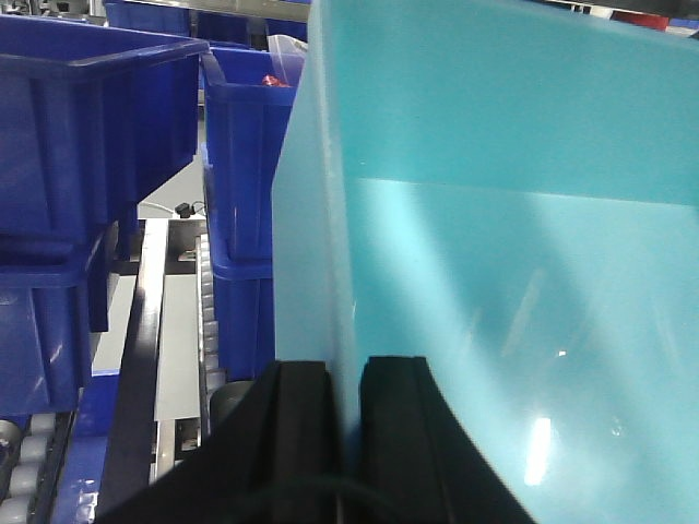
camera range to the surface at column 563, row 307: 238 millimeters
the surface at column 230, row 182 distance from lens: 537 millimeters
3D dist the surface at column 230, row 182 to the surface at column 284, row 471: 470 millimeters
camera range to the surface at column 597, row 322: 241 millimeters
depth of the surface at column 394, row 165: 240 millimeters
